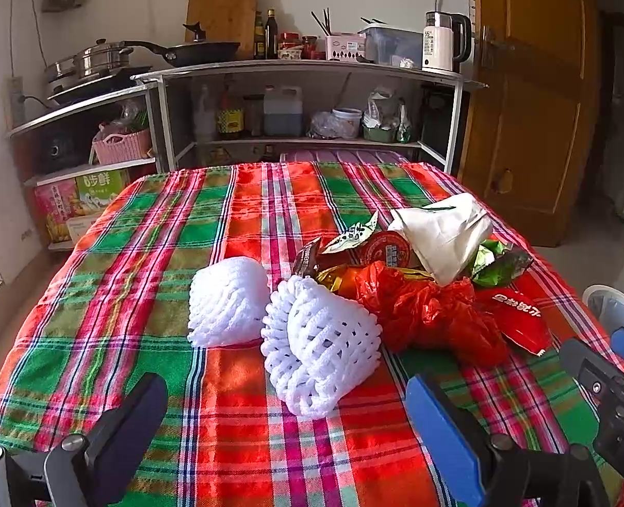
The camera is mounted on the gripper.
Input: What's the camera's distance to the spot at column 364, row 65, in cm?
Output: 87.7
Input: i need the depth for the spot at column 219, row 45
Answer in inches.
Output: 34.7
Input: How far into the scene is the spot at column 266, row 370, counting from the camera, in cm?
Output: 19.3
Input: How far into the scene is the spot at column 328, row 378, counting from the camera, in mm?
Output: 152
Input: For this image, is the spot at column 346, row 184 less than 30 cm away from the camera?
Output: no
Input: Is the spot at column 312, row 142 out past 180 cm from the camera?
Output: no
